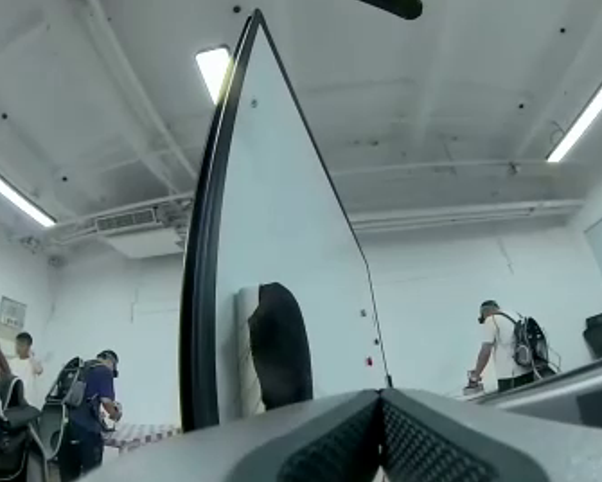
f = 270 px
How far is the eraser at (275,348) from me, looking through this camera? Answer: About 17.4 cm
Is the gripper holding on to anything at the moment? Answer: No, the gripper doesn't appear to be holding anything.
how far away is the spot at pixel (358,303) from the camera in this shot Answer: About 83.8 cm
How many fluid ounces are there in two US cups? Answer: 16 fluid ounces
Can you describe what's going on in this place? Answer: This is a low, upward-looking view of a white room with bright ceiling lights and a large white panel with a dark frame standing in the middle. A few people are on either side, and some of them wear caps and backpacks while they look down at what they're doing. Part of the gripper shows along the bottom edge.
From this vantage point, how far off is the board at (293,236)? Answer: About 37.8 cm
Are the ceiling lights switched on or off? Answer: Switched on
